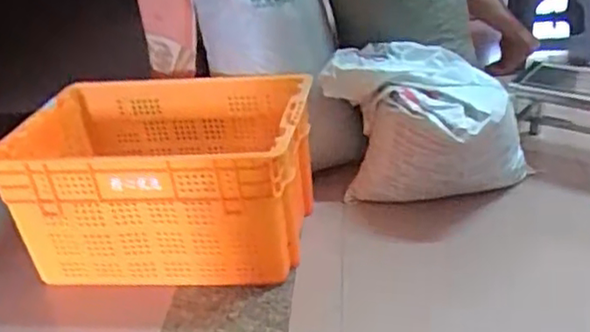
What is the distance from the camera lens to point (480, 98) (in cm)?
147.5

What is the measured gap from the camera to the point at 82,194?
1.267 metres

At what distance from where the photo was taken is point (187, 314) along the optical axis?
1.323 meters

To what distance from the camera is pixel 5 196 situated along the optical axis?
1283 millimetres

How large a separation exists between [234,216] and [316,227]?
55.5 centimetres

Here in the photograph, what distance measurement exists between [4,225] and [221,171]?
1054mm

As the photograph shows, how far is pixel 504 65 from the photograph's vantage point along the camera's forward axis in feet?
7.617

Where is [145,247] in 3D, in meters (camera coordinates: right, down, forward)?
(-0.299, 0.164, 1.321)

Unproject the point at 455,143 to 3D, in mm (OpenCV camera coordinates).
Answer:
(347, -49, 1365)

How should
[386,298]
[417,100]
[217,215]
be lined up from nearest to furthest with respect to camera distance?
[217,215] → [417,100] → [386,298]

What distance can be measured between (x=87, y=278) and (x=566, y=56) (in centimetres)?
195.7

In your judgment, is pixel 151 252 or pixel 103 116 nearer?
pixel 151 252

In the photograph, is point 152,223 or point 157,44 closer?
point 152,223

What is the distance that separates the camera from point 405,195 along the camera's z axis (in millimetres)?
1540

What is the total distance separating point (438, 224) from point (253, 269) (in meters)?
0.557

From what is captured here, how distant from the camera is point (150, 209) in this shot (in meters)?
1.267

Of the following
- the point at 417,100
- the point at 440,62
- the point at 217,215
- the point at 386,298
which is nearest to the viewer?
the point at 217,215

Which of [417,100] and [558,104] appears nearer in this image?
[417,100]

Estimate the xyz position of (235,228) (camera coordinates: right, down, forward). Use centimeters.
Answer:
(-11.4, 11.9, 124.5)

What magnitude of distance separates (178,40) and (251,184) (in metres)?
0.548

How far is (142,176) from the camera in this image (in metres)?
1.224

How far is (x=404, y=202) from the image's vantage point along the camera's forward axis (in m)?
1.558

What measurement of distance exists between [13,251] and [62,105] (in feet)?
2.176
